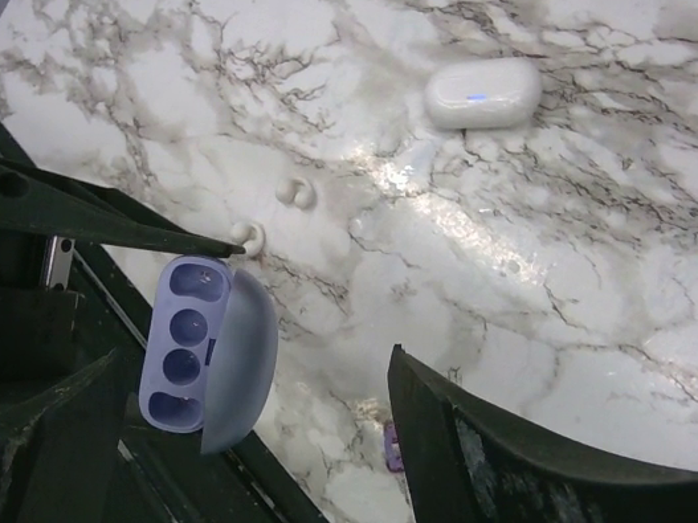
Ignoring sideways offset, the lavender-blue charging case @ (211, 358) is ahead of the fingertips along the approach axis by 1.1 centimeters.
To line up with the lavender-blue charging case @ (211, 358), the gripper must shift left.
